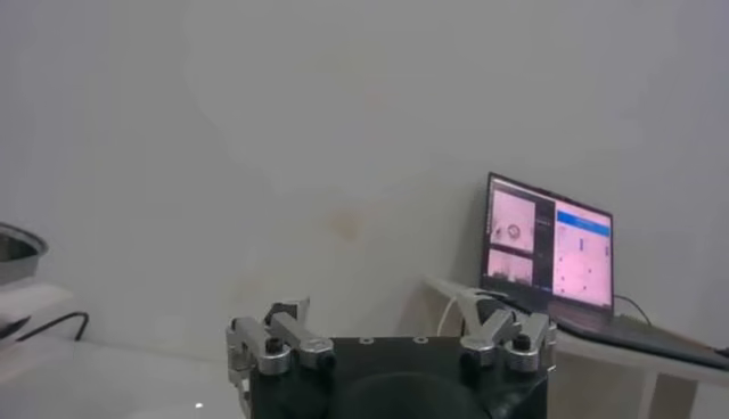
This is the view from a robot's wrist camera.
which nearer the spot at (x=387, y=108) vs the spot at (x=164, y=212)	The spot at (x=164, y=212).
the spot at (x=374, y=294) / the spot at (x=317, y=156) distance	307 millimeters.
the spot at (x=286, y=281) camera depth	739 millimeters.
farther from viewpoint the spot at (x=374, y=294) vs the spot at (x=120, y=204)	The spot at (x=374, y=294).
